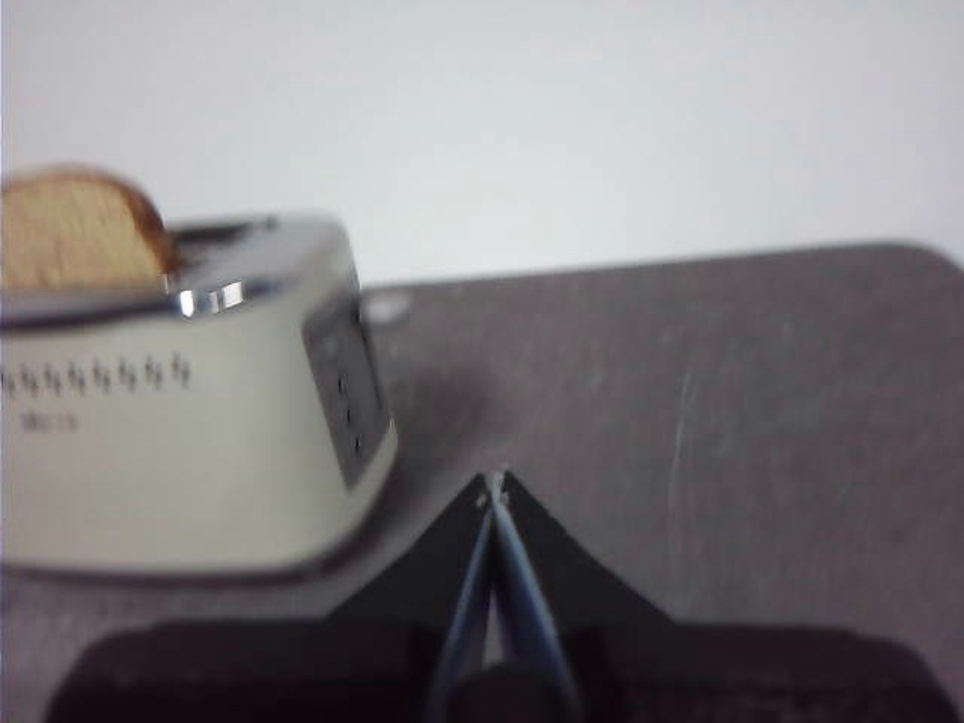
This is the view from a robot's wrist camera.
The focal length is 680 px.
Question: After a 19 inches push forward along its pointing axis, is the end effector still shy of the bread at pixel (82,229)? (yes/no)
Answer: No.

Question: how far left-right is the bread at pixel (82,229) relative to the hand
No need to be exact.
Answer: 8 inches to the left.

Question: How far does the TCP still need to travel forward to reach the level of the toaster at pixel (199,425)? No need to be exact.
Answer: Approx. 8 inches.

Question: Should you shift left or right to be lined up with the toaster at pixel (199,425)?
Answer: Left.

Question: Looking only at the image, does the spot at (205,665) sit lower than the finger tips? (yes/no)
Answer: Yes.

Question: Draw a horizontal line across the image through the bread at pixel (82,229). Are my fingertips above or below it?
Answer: Below.

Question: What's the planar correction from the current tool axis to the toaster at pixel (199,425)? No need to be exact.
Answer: 6 inches to the left and 3 inches down.

